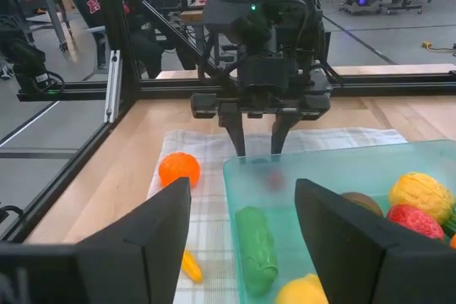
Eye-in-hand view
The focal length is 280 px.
Q1. To start with the rightmost of the two items in the image, which should the arm pick up, the yellow bumpy fruit @ 417,191 or the orange @ 179,165?
A1. the yellow bumpy fruit

Q2. Starting at the orange @ 179,165 and applying the offset to the yellow bumpy fruit @ 417,191 twice, on which side of the yellow bumpy fruit @ 417,191 do you land, left or right?
A2. right

